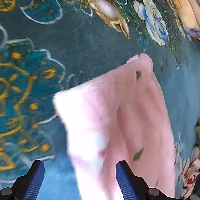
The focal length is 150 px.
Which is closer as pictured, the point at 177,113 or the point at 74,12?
the point at 74,12

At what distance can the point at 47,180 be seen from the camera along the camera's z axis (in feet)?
0.43

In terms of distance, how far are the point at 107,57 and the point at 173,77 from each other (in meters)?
0.29

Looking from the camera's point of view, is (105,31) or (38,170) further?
(105,31)

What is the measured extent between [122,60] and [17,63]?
0.556ft

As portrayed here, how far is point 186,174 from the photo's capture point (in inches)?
18.59

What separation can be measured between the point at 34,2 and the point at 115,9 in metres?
0.17

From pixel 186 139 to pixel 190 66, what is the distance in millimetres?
364

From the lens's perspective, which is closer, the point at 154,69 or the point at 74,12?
the point at 74,12

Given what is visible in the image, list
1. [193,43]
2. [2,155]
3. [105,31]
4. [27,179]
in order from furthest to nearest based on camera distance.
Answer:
1. [193,43]
2. [105,31]
3. [2,155]
4. [27,179]

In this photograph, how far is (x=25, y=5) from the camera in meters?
0.14

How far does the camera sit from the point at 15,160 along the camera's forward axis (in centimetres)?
11.3

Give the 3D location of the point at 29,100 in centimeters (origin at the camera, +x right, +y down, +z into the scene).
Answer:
(-6.6, -0.1, 13.0)

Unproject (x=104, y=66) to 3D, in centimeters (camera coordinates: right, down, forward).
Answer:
(0.8, -4.8, 21.0)

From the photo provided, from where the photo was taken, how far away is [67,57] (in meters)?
0.17

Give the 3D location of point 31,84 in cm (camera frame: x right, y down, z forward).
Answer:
(-6.6, -1.7, 13.3)

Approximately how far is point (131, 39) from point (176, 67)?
268 millimetres

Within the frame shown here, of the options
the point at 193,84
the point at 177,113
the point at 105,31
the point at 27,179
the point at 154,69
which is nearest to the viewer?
the point at 27,179

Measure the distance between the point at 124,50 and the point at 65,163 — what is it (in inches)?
8.17

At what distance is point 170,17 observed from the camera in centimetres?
53.2

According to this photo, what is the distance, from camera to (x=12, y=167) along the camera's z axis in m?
0.11

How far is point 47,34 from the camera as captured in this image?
15.3cm

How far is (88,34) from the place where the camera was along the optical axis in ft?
0.65
